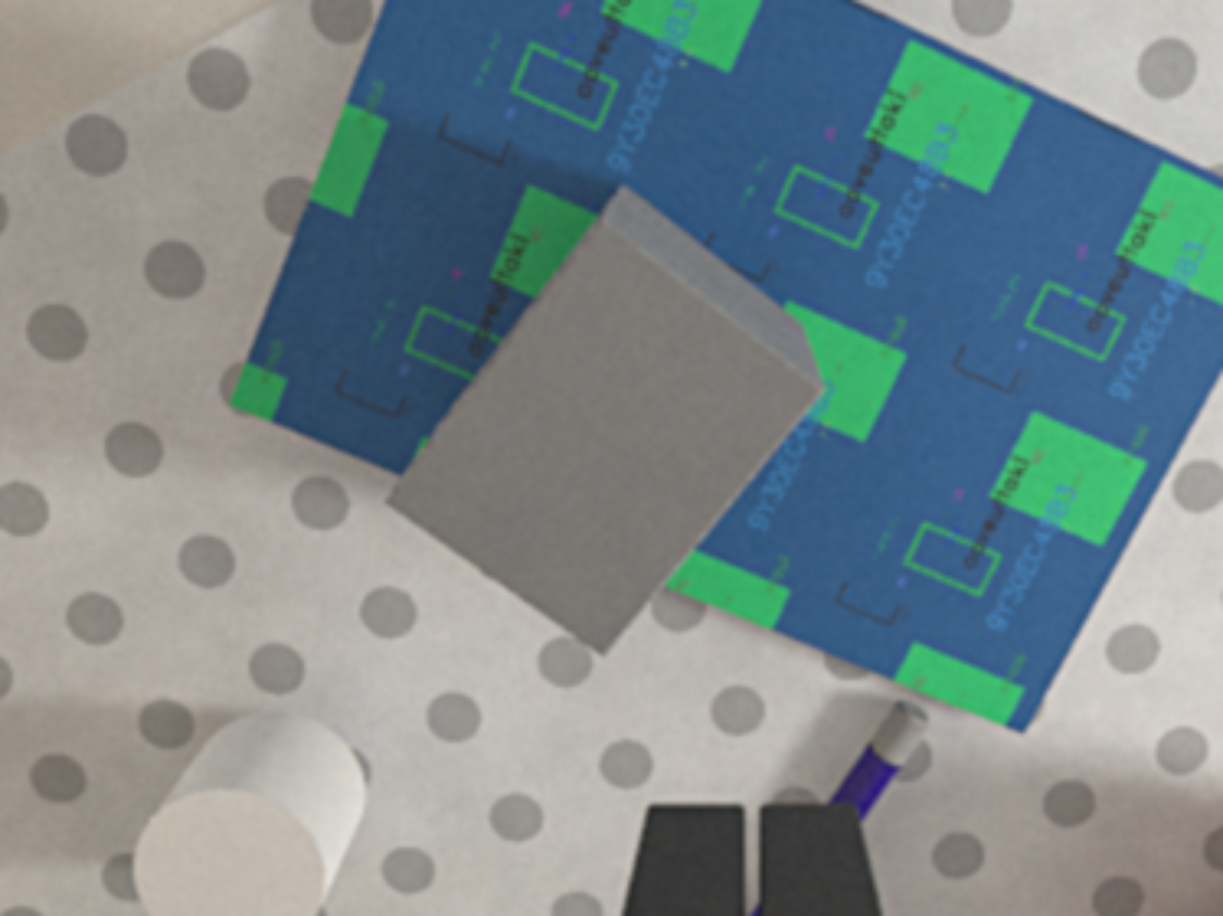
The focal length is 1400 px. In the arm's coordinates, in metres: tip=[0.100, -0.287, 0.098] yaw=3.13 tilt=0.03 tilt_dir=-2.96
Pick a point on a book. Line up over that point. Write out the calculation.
Book: at (828, 181)
Spot straight below the gripper: (726, 404)
Offset right in the image ≈ 0.026 m
Offset up in the image ≈ 0.036 m
Image right, in the arm's axes = (cos(yaw), sin(yaw)) = (cos(3.13), sin(3.13)) = (-1.000, 0.012)
Image up, in the arm's axes = (-sin(yaw), cos(yaw)) = (-0.012, -1.000)
Move = offset right × image right + offset up × image up = 0.026 × (-1.000, 0.012) + 0.036 × (-0.012, -1.000) = (-0.026, -0.036) m
Target = tip + move = (0.100, -0.287) + (-0.026, -0.036) = (0.074, -0.323) m
Length of the move = √((-0.026)² + (-0.036)²) = 0.044 m
Lined up to begin with (within 0.02 m)? 0.044 ≥ 0.02, so no
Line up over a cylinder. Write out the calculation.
Cylinder: at (250, 835)
Spot straight below the gripper: (726, 404)
Offset right in the image ≈ -0.113 m
Offset up in the image ≈ -0.114 m
Image right, in the arm's axes = (cos(yaw), sin(yaw)) = (cos(3.13), sin(3.13)) = (-1.000, 0.012)
Image up, in the arm's axes = (-sin(yaw), cos(yaw)) = (-0.012, -1.000)
Move = offset right × image right + offset up × image up = -0.113 × (-1.000, 0.012) + (-0.114) × (-0.012, -1.000) = (0.114, 0.113) m
Target = tip + move = (0.100, -0.287) + (0.114, 0.113) = (0.214, -0.174) m
Length of the move = √(0.114² + 0.113²) = 0.161 m
Lined up to begin with (within 0.02 m)? 0.161 ≥ 0.02, so no
